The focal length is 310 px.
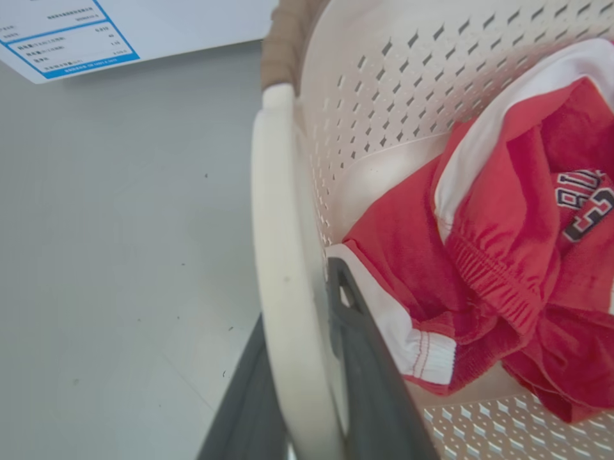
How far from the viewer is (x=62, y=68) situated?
0.653ft

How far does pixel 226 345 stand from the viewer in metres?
0.21

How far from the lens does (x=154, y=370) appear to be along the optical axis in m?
0.21

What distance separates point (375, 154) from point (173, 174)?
0.14 m

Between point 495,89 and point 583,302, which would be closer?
point 583,302

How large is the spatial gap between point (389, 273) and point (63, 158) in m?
0.24

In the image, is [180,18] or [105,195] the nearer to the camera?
[180,18]

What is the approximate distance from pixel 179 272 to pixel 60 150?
4.87 inches

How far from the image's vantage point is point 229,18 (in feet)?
0.62

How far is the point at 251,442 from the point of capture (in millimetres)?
52

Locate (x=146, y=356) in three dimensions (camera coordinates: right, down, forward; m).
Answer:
(-0.108, 0.086, 0.213)

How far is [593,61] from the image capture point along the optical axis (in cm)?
14.7

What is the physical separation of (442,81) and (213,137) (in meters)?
0.15

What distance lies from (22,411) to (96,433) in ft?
0.18

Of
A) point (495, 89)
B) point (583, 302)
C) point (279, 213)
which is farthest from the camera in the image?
point (495, 89)

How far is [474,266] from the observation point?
0.15 metres

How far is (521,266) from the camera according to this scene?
0.452 ft

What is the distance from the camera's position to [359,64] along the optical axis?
130 millimetres

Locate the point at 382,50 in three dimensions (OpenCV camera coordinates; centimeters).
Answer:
(3.3, -7.8, 13.0)

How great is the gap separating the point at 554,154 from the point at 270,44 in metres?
0.18

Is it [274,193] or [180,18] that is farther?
[180,18]

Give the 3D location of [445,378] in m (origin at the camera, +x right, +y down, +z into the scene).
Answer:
(0.066, 0.071, 0.146)

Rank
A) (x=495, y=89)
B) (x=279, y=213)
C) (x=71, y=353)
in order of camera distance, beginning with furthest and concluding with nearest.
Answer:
(x=71, y=353) > (x=495, y=89) > (x=279, y=213)
